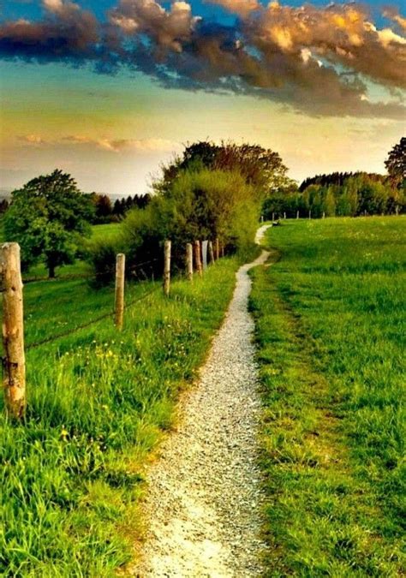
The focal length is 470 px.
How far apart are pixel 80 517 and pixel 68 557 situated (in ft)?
1.46

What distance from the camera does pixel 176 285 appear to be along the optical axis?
15.3 meters

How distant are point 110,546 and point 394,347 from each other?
255 inches

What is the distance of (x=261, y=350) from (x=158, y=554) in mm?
5731

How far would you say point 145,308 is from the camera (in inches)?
449

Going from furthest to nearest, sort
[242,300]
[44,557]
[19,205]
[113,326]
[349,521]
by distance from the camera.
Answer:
[19,205] > [242,300] > [113,326] > [349,521] > [44,557]

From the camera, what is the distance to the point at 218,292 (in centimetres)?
1583

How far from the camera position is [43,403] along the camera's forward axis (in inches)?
202

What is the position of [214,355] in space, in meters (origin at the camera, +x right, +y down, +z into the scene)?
(0.22, 1.28, 8.99)

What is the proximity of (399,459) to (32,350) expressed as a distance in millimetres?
6866

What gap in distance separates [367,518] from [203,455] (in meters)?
1.84

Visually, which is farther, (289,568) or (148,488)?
(148,488)

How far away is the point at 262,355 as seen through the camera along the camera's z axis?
28.3ft

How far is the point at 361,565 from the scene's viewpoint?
338 centimetres

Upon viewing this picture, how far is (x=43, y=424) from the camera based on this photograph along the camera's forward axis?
486 centimetres

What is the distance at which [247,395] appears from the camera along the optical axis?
6867 mm

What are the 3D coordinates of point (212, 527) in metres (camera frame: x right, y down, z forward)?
(0.08, 2.00, 3.95)

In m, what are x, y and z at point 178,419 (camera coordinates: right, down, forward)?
(-0.31, 1.67, 6.04)

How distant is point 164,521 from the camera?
13.1ft

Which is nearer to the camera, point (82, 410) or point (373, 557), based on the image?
point (373, 557)

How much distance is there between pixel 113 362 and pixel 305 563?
14.0ft

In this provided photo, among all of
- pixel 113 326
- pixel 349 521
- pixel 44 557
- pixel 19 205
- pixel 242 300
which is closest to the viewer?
pixel 44 557

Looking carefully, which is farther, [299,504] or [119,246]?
[119,246]
